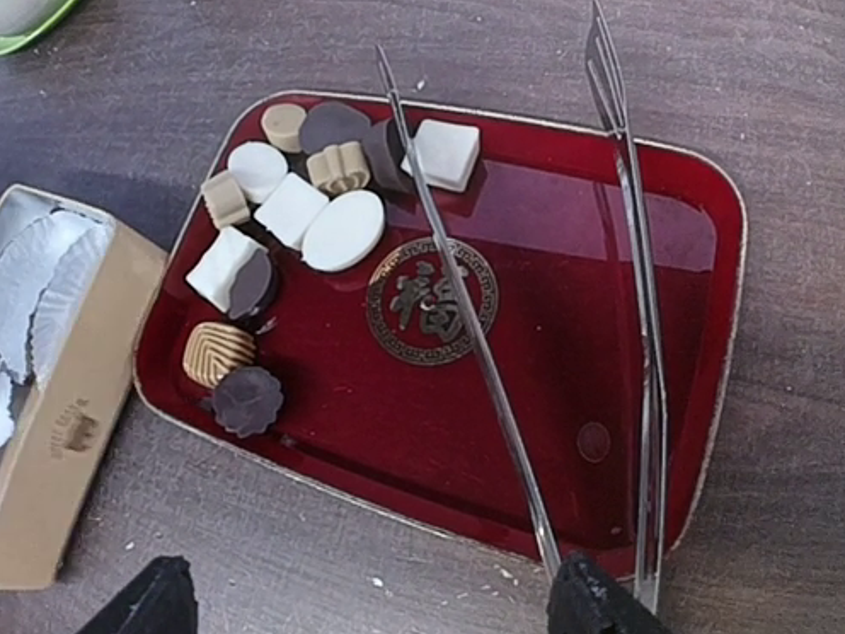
1. Is the pointing axis of your fingers within 30 mm of the shallow dark red tray at x=397, y=435? Write 1 for yes and 0 for no.
0
2. How far apart sideways are the gripper tips and the box at x=68, y=414, and in what direction? Give it in millimeters. Count left as positive.
130
3. Which way, and how far, should the hand shift sideways to be centered on the chocolate at x=334, y=121? Give it in millimeters. Count left as positive.
14
4. What is the projected distance from the fingertips to the box at x=68, y=414 along the approach direction? Give it in millimeters.
123
5. wrist camera: gripper needs up or down to point at the chocolate at x=334, y=121?
up
6. What's the remaining forward stroke to the shallow dark red tray at x=397, y=435? Give it in millimeters.
115
